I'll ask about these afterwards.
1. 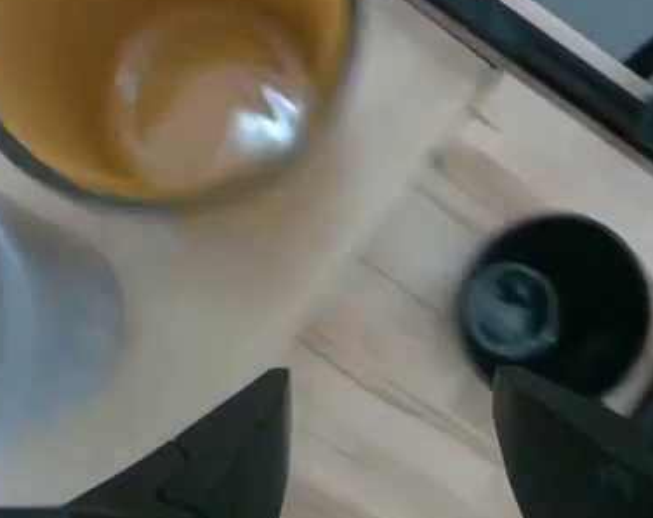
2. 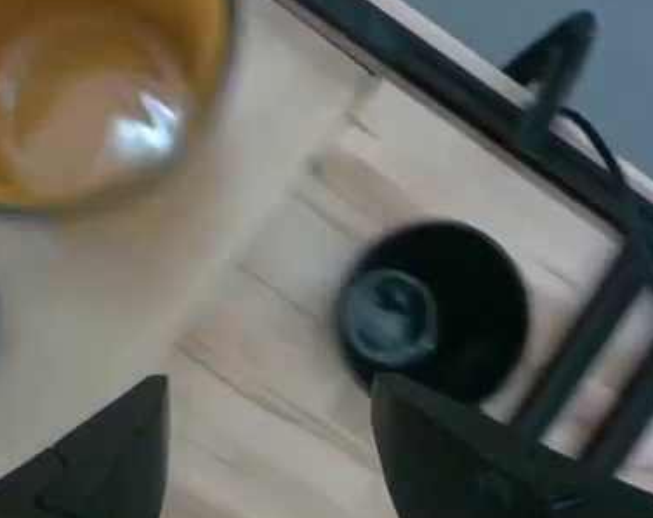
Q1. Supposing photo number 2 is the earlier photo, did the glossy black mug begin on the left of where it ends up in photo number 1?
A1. yes

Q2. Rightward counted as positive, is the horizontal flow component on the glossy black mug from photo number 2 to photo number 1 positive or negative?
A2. positive

